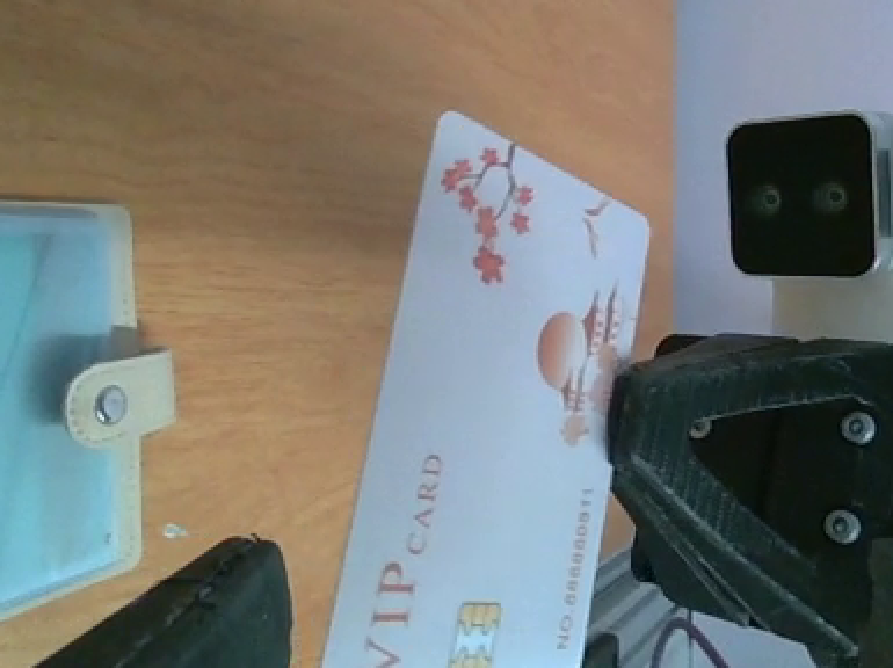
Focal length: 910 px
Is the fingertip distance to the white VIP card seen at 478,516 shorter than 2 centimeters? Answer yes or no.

No

